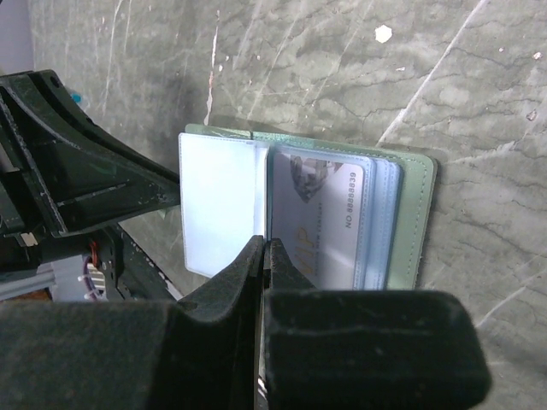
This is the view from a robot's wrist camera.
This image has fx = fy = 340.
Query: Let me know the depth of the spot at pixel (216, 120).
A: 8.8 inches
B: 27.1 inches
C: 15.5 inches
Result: A
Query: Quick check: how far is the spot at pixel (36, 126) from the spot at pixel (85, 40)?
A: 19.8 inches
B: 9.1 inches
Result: B
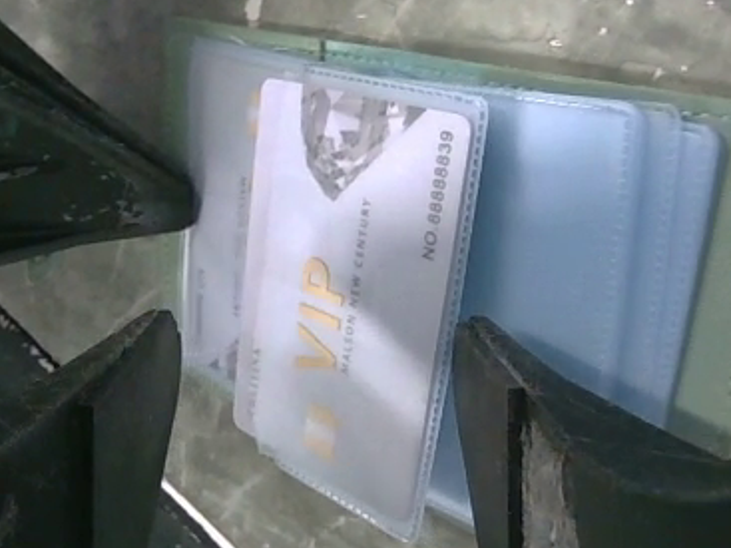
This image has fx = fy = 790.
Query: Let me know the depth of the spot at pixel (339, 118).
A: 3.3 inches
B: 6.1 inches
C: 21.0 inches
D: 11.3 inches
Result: B
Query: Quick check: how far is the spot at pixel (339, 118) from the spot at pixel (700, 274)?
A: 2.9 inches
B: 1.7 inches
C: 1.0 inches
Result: A
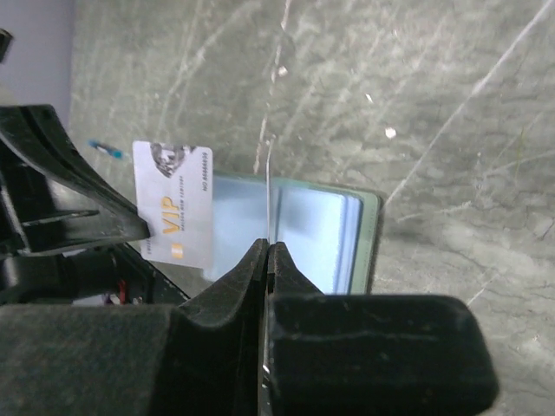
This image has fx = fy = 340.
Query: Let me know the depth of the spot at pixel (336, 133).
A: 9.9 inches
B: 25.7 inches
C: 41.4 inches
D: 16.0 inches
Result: A
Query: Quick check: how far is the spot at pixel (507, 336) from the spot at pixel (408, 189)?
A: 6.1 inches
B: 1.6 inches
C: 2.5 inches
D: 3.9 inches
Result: D
